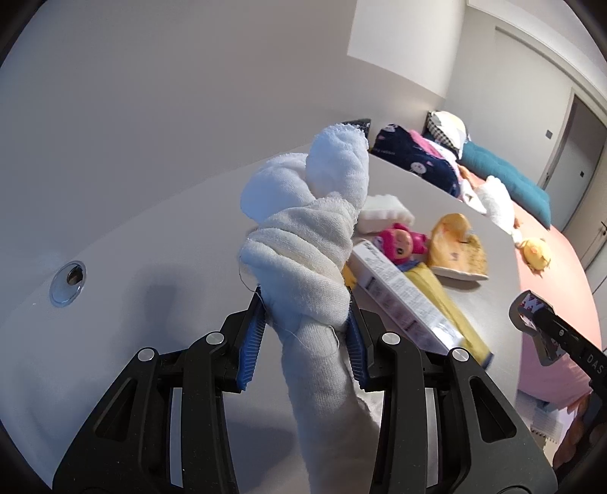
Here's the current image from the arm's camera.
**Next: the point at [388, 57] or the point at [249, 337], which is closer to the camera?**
The point at [249, 337].

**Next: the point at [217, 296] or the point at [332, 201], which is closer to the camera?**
The point at [332, 201].

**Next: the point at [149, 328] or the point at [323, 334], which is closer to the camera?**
The point at [323, 334].

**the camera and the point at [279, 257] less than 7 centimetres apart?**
No.

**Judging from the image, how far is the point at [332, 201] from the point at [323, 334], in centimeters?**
5.4 centimetres.

